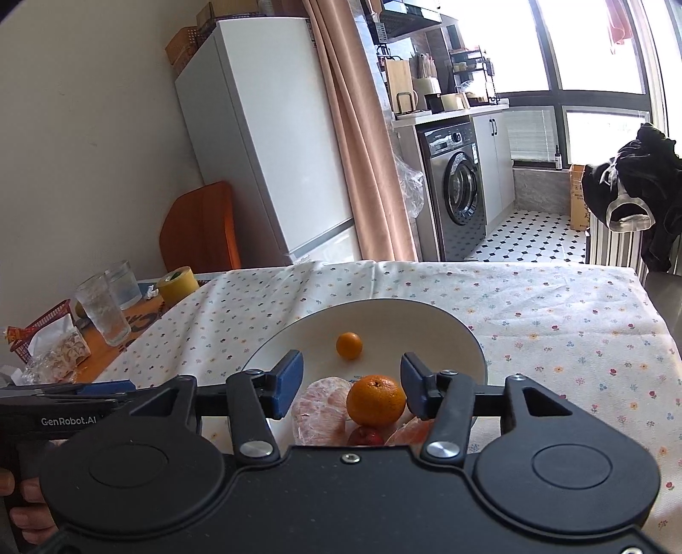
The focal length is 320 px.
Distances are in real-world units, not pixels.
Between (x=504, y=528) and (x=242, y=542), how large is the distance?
0.131 feet

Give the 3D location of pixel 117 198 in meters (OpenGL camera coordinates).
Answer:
(-0.983, 0.349, -1.045)

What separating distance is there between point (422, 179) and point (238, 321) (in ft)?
4.318

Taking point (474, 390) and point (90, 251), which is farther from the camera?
point (90, 251)

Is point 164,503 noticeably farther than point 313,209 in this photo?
No

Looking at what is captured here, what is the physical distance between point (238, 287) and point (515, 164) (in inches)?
101.92

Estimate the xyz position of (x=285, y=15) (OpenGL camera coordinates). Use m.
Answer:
(-0.262, 1.080, -0.936)

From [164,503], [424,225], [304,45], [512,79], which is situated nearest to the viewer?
[164,503]

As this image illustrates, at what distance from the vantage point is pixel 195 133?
114.7 cm

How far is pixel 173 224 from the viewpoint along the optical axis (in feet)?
3.947

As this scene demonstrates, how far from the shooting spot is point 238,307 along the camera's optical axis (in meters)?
0.467

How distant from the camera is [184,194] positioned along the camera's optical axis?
4.019 feet

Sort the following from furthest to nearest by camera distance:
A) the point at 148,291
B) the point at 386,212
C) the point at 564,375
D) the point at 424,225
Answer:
the point at 424,225 > the point at 386,212 > the point at 148,291 > the point at 564,375

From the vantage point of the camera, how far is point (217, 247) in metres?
1.088

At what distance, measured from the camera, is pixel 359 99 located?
1077 mm

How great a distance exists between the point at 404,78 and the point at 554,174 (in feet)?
4.862

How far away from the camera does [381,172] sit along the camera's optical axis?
121.4cm

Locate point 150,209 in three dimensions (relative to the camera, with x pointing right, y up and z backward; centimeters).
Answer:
(-87.2, 31.5, -116.7)

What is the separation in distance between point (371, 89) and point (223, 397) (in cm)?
127.1

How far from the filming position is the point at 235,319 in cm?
43.5

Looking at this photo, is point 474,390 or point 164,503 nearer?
point 164,503

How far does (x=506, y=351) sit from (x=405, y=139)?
4.595 ft

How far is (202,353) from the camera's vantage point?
0.371 meters
